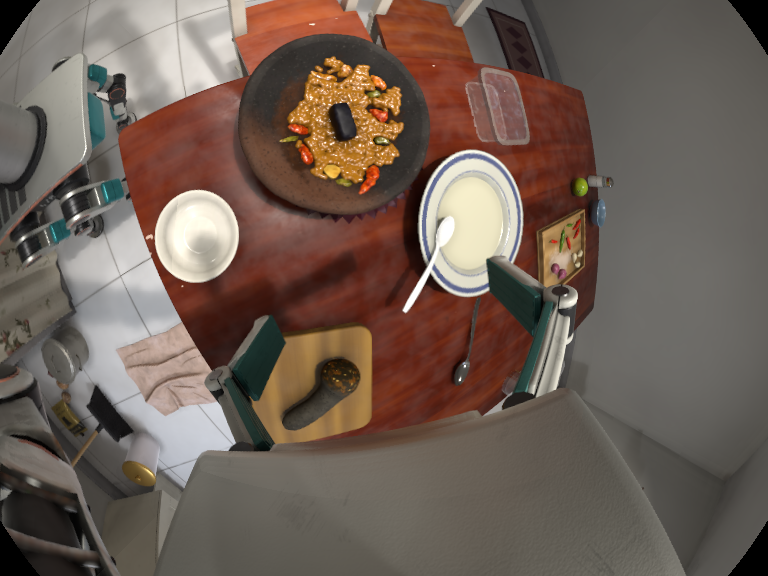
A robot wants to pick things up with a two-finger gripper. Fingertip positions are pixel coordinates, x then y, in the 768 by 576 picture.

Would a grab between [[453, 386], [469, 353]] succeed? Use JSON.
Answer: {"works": true}

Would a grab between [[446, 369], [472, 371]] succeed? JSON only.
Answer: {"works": false, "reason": "slips"}

